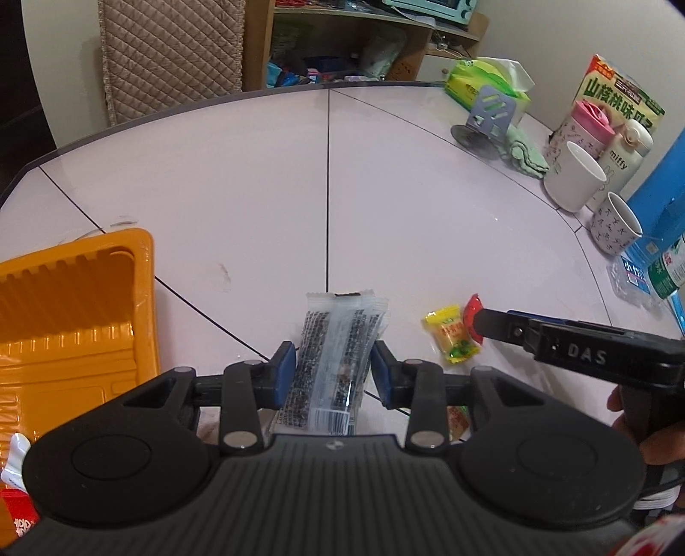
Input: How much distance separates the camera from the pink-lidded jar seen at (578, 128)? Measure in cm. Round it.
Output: 38
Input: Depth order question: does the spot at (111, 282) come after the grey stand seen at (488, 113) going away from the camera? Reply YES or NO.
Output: NO.
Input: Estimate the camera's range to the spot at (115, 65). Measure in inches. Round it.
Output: 23
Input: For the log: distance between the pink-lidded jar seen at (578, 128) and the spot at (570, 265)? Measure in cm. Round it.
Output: 26
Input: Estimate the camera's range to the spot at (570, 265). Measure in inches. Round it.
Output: 13
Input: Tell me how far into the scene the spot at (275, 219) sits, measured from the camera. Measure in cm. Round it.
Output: 27
